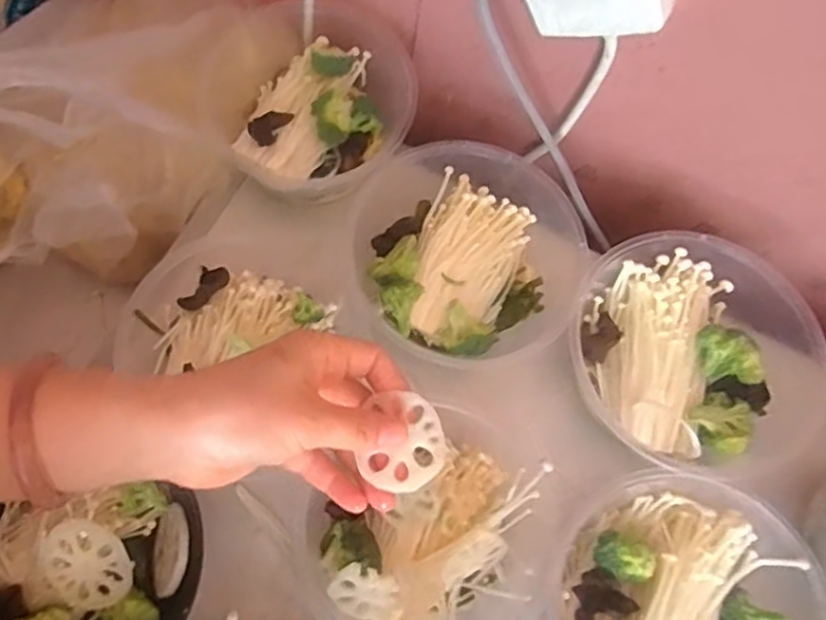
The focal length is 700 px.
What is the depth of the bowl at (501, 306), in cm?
51.6
